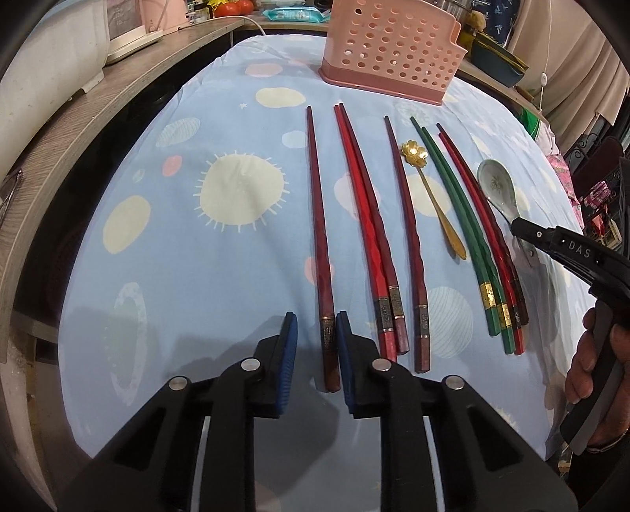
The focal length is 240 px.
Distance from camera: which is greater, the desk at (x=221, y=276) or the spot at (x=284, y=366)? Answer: The desk at (x=221, y=276).
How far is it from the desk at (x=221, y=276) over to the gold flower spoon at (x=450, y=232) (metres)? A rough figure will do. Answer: 0.16 m.
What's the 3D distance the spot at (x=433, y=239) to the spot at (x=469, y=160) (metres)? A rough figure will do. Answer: 0.14 m.
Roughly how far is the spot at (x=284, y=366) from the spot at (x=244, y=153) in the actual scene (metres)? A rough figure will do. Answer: 0.16 m.
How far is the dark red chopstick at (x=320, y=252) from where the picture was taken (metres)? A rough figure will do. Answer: 0.14 m.
